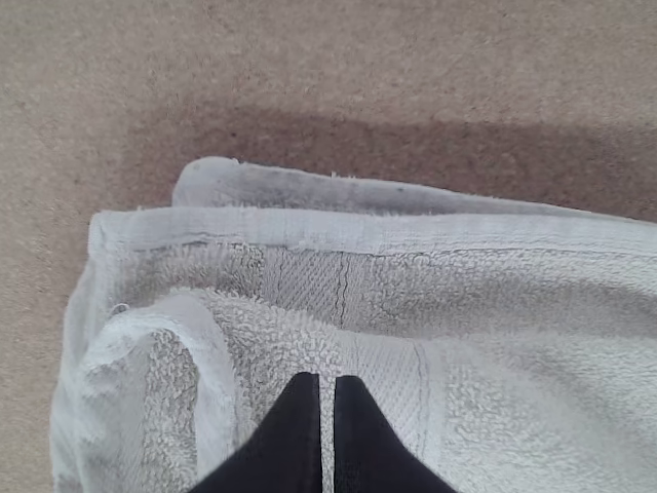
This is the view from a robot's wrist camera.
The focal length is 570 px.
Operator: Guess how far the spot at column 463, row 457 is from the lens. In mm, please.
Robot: 164mm
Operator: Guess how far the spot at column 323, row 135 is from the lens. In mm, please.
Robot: 172mm
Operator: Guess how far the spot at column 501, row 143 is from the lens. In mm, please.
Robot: 174mm
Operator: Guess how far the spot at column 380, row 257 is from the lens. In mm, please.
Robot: 166mm
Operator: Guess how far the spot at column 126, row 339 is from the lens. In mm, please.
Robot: 150mm
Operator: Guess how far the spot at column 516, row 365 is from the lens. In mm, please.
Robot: 170mm
